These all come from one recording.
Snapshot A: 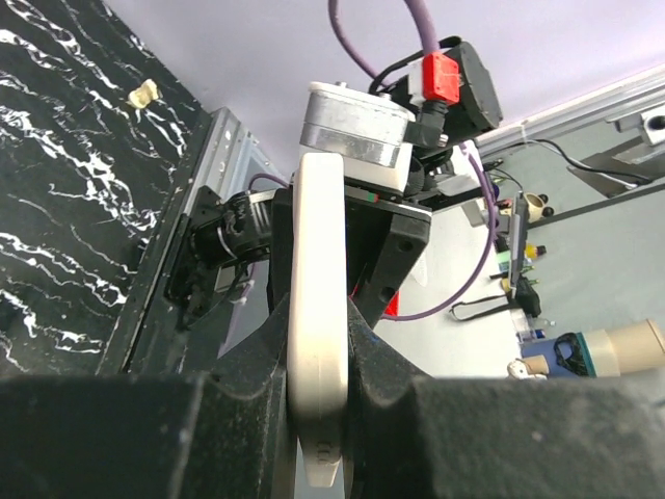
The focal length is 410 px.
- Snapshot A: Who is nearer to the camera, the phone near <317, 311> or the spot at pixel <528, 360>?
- The phone near <317, 311>.
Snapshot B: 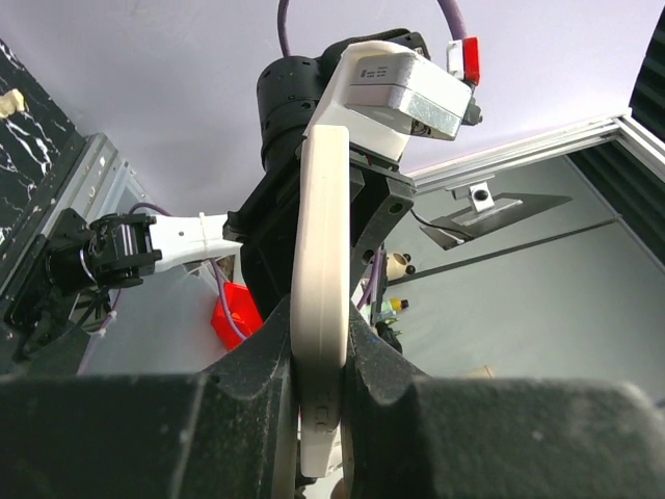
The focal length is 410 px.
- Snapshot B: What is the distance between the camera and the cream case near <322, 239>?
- 95 millimeters.
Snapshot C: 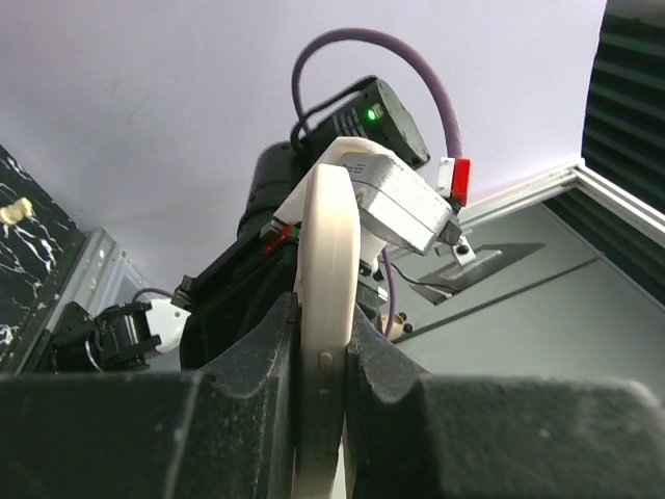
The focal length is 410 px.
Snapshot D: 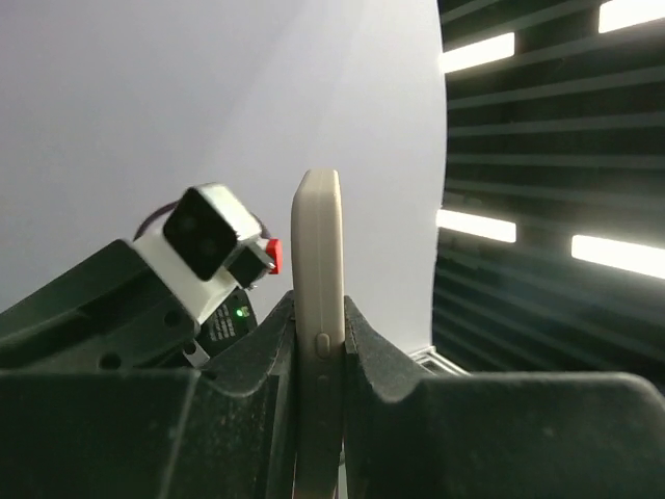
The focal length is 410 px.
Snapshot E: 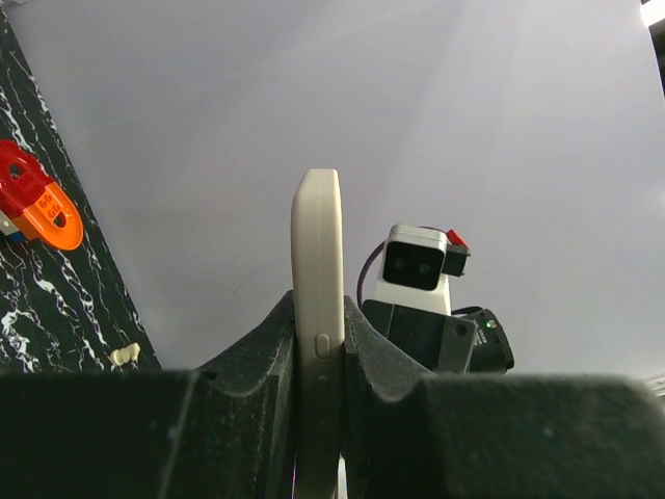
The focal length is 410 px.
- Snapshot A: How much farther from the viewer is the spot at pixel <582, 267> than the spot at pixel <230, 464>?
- 2497 millimeters.
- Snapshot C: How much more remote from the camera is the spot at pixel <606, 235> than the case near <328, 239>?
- 2863 millimeters.
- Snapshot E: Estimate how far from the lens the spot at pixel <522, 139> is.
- 674 millimeters.
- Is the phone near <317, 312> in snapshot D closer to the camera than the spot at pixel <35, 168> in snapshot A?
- Yes.
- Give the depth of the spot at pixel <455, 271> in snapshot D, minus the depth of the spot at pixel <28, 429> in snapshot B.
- 2900 millimeters.
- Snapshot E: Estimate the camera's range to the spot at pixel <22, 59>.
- 663 millimeters.
